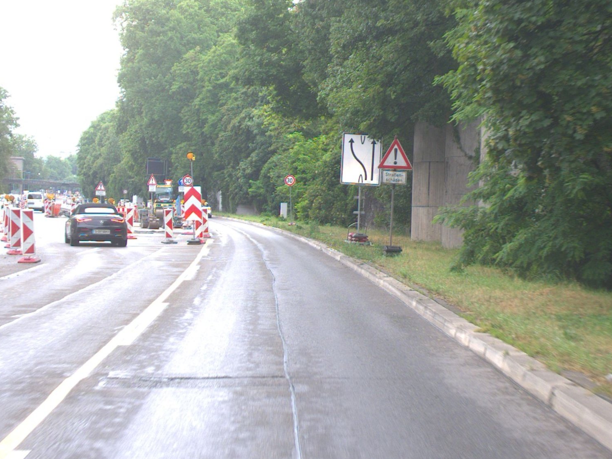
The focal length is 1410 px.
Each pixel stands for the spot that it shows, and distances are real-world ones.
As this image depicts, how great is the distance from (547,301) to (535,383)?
6.91 metres

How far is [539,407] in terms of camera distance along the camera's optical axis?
33.9 ft

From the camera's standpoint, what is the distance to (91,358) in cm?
1301

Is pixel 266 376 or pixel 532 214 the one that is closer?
pixel 266 376

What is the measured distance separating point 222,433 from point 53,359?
176 inches

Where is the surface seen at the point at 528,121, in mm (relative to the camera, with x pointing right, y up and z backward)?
(2904, 1401, -18333)

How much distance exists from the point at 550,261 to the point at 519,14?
30.2 feet

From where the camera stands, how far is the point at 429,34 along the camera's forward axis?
46434 millimetres

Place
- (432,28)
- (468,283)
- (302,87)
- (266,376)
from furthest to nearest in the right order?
(302,87) > (432,28) > (468,283) > (266,376)

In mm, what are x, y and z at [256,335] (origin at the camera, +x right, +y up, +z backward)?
(-545, -1166, -15615)

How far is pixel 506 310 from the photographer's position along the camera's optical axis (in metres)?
16.8

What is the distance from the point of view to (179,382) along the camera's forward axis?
11.6 metres

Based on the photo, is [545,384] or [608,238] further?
[608,238]

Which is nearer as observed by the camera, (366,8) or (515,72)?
(515,72)

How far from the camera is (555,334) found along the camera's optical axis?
13368 mm

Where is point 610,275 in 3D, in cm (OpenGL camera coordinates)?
(493, -73, -2278)

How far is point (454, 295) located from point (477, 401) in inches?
375

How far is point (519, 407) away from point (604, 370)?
103cm

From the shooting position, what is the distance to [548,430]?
9481 mm

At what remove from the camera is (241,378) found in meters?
11.9

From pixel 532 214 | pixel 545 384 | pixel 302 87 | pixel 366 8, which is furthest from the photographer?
pixel 302 87

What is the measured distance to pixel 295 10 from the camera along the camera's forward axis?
68370 mm

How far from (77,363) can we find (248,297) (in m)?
8.86
